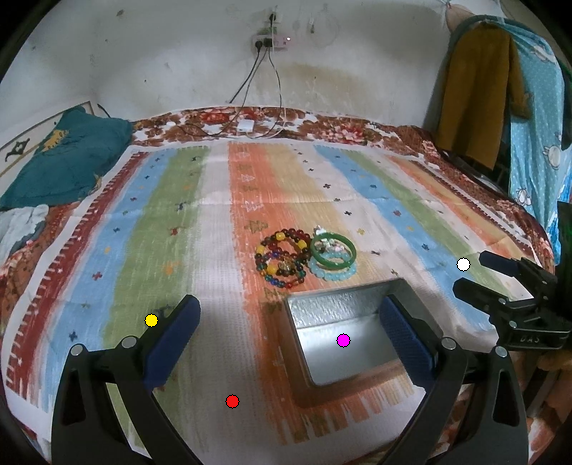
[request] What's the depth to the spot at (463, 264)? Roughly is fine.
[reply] 36 centimetres.
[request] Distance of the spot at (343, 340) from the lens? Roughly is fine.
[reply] 23 centimetres.
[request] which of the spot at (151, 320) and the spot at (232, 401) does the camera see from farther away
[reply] The spot at (151, 320).
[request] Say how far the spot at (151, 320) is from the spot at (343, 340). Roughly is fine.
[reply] 23 centimetres.
